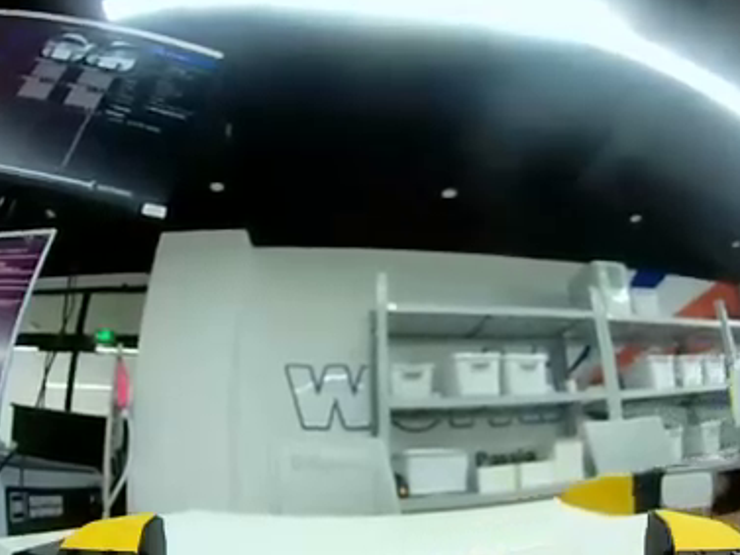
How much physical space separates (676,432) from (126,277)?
4957mm

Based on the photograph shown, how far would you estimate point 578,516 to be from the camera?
2.193 feet

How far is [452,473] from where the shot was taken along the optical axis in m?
2.27

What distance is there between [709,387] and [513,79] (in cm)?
273.4

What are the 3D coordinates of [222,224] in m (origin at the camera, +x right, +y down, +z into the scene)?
(-1.122, -0.426, 3.043)

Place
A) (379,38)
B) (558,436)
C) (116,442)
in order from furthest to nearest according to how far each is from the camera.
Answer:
(558,436) > (116,442) > (379,38)

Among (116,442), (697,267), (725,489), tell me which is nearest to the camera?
(725,489)

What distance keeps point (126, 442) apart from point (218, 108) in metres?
2.11

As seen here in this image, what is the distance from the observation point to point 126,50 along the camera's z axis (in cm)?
52.4

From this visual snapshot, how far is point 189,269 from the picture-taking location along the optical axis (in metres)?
2.92

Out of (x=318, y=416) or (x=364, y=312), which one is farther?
(x=364, y=312)

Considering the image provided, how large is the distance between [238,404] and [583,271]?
2.75 metres

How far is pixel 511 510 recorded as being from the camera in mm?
932

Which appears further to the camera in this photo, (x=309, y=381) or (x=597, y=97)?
(x=309, y=381)

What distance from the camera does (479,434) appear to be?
2.73 metres

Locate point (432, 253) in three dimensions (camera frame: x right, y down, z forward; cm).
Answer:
(51.3, -19.8, 341.4)

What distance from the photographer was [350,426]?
2716mm

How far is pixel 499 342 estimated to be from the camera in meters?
2.97

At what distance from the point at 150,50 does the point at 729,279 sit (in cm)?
549.9

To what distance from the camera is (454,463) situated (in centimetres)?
229.1

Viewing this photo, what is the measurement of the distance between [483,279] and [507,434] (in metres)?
1.27

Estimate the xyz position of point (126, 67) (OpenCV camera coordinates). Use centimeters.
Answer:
(-38.5, -34.4, 51.6)

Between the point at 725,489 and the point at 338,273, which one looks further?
the point at 338,273
